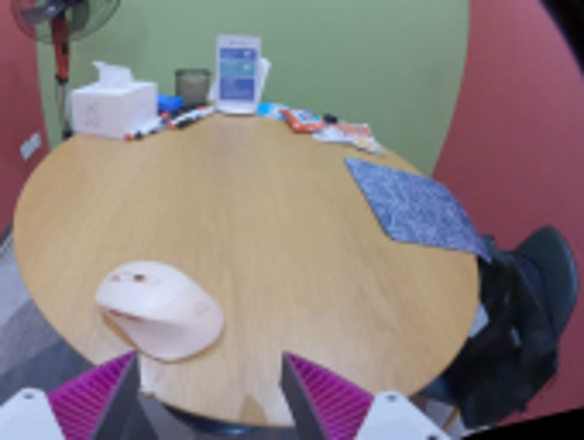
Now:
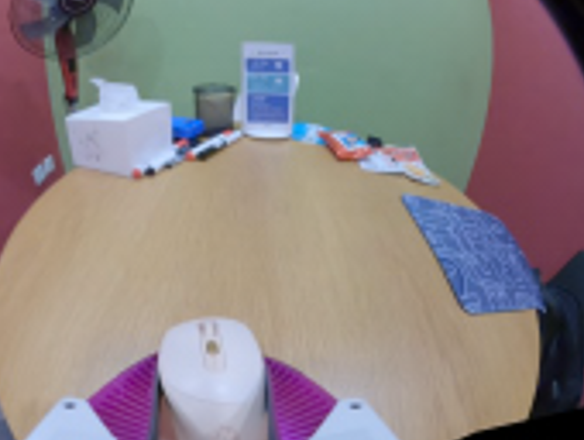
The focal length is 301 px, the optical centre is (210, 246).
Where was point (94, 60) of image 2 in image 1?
[84, 44]
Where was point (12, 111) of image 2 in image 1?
[4, 91]
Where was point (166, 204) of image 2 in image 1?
[152, 158]
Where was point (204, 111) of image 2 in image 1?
[183, 90]
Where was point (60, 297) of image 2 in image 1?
[73, 216]
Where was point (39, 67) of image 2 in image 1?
[31, 50]
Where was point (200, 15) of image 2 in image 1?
[184, 5]
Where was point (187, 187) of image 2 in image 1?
[168, 147]
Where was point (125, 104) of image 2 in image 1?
[120, 83]
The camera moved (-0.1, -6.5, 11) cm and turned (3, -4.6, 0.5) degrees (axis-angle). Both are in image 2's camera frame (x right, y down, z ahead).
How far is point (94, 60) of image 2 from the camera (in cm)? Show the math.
Same point in image 1: (84, 44)
Lens distortion: too large to triangulate
Depth by eye ≈ 117.1 cm
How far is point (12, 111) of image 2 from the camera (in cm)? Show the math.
Same point in image 1: (4, 91)
Lens distortion: too large to triangulate
Depth by eye ≈ 104.9 cm
